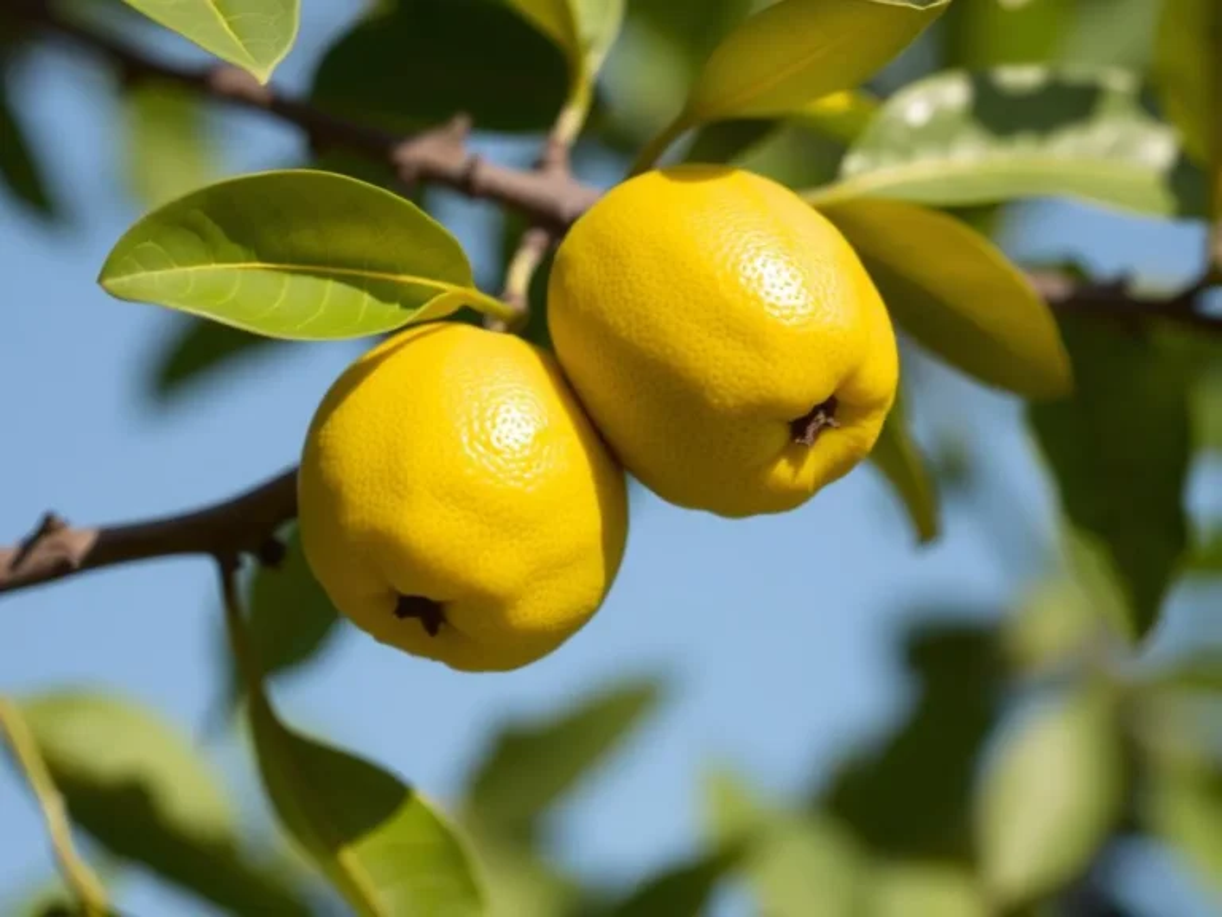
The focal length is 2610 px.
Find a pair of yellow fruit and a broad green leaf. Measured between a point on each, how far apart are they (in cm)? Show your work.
Pair of yellow fruit: at (648, 368), depth ≈ 51.5 cm
Broad green leaf: at (296, 258), depth ≈ 52.6 cm
Difference in the image plane ≈ 7.4 cm
Depth difference = 52.6 − 51.5 = 1.1 cm
Distance = √(difference in the image plane² + depth difference²) = √(7.4² + 1.1²) = 7.5 cm
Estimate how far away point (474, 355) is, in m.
0.520
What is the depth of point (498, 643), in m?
0.526
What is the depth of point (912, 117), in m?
0.648
